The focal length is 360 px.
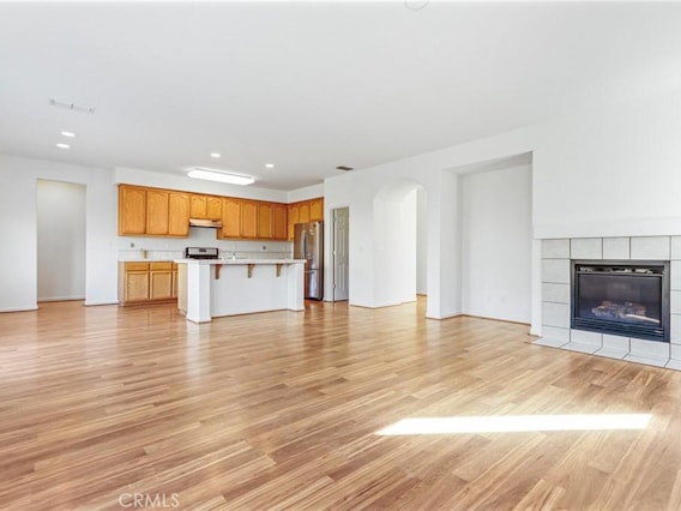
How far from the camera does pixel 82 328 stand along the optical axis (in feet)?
16.0

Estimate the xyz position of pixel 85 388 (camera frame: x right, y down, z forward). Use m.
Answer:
(-1.94, 1.01, 2.73)

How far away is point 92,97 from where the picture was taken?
3733 mm

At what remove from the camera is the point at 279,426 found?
215 cm

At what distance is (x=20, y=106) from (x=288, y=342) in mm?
3985

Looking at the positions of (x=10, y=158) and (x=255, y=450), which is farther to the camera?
(x=10, y=158)

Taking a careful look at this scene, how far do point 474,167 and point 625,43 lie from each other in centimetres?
271

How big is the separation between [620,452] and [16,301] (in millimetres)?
8442

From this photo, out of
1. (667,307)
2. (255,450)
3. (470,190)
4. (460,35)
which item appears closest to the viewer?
(255,450)

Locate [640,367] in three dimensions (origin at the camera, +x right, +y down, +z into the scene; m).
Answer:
(2.77, 1.04, 3.38)

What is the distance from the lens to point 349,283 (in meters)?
7.52

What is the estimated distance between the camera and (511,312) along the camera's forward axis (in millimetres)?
5555

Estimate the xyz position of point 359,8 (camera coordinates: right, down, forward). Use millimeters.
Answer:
(122, -1633, 2397)

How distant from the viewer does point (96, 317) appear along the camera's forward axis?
18.8 ft

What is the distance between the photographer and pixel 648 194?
3736mm

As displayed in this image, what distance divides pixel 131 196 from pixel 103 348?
4.24 metres

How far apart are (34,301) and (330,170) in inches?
235

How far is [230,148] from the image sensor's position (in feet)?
18.5

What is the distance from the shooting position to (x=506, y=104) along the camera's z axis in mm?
3955

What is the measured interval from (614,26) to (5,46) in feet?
15.0

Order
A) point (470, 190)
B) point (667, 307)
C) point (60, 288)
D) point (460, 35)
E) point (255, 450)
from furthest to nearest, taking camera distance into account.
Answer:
point (60, 288) → point (470, 190) → point (667, 307) → point (460, 35) → point (255, 450)

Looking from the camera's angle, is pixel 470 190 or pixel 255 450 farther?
pixel 470 190

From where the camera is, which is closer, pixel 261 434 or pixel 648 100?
pixel 261 434
